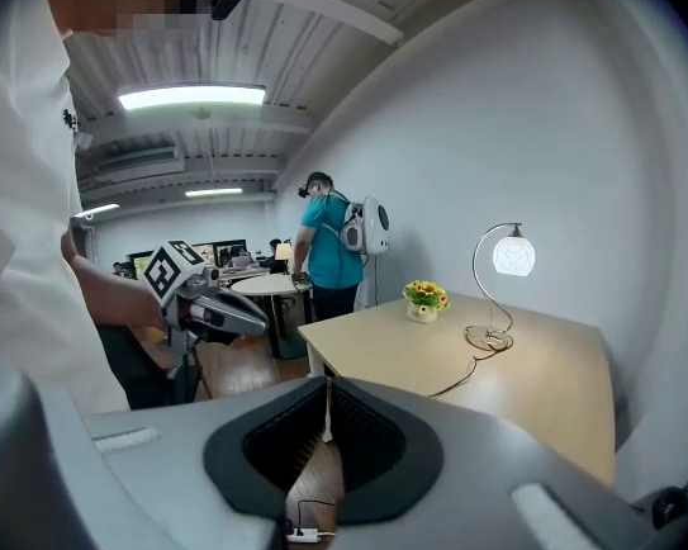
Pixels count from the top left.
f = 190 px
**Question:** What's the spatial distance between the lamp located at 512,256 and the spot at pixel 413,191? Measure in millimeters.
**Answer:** around 963 millimeters

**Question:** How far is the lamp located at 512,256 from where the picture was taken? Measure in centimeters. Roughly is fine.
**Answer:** around 44 centimeters

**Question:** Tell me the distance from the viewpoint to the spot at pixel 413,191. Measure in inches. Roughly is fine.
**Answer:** around 49 inches

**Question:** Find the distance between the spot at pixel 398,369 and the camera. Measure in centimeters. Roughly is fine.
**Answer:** around 47 centimeters

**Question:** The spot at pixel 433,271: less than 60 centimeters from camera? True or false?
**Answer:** false

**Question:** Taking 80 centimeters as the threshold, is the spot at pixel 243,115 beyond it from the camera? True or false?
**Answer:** true

